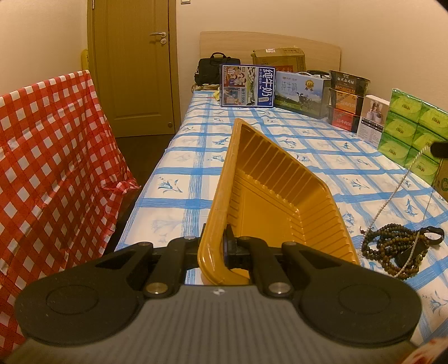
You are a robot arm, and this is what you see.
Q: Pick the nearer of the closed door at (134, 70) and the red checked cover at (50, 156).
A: the red checked cover
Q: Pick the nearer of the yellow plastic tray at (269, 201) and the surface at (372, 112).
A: the yellow plastic tray at (269, 201)
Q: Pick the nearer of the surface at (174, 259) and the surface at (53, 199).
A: the surface at (174, 259)
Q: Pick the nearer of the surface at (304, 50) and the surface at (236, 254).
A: the surface at (236, 254)
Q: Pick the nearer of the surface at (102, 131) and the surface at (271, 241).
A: the surface at (271, 241)
